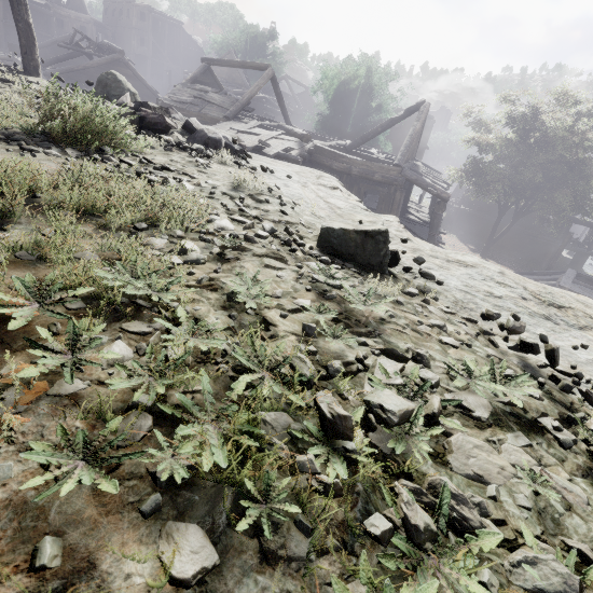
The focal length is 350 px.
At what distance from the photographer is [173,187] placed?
336cm

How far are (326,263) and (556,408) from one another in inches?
67.5

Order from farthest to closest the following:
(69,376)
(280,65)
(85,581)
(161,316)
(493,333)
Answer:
(280,65) → (493,333) → (161,316) → (69,376) → (85,581)

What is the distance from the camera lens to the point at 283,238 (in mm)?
2927

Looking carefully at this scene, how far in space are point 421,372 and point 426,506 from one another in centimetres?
70

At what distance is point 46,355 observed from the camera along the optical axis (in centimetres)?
123

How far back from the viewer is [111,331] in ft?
4.95

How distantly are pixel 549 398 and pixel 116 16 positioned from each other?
206 feet

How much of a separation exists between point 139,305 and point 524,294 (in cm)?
358

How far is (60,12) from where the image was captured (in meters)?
38.0

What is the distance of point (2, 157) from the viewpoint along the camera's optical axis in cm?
308

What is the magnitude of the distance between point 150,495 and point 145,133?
5.80 m

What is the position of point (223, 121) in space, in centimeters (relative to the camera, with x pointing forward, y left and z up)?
(1763, 383, 925)

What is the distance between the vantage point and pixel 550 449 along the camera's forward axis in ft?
5.25

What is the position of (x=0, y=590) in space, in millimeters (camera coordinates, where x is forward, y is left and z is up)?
(770, 633, -625)

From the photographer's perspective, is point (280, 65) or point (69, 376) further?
point (280, 65)

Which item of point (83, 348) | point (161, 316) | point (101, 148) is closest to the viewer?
point (83, 348)

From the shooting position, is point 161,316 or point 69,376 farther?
point 161,316

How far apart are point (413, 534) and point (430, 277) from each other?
2.65 metres

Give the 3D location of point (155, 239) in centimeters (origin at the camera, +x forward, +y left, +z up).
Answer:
(227, 94, 38)

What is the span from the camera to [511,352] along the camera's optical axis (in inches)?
103

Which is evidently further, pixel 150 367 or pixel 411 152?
pixel 411 152

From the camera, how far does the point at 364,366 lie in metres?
1.71
